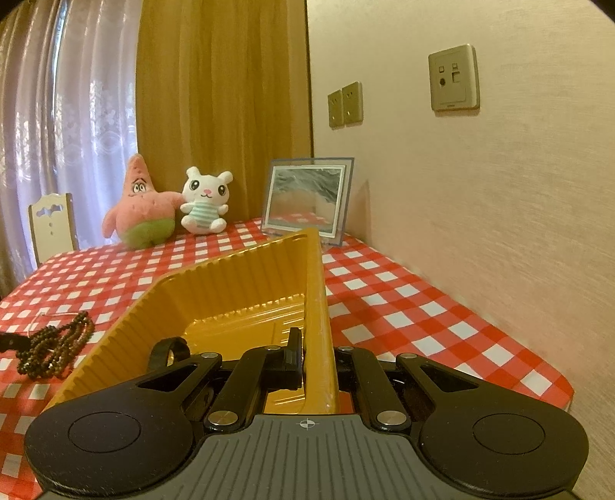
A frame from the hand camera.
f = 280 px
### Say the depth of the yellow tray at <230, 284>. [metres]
0.296 meters.

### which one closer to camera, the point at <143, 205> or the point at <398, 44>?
The point at <398, 44>.

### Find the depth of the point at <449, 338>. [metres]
0.269 meters.

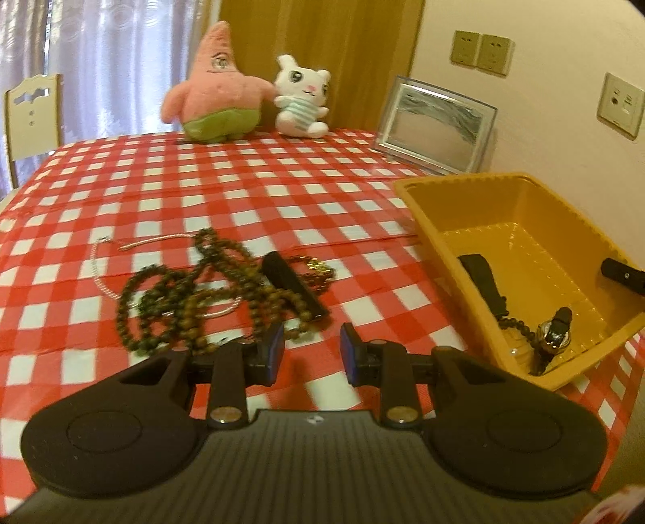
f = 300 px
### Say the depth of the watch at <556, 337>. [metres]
0.156 meters.

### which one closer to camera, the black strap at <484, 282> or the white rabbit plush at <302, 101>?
The black strap.

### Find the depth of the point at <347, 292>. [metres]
0.247 meters.

